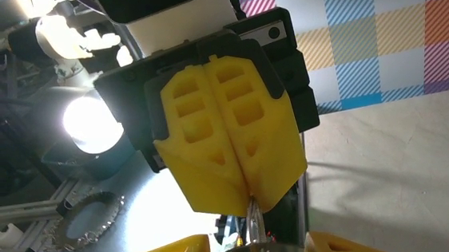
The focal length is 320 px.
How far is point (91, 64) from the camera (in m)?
1.21
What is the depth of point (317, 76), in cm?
68.0
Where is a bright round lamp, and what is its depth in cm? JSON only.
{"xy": [89, 124], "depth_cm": 58.7}
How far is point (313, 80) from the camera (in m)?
0.69
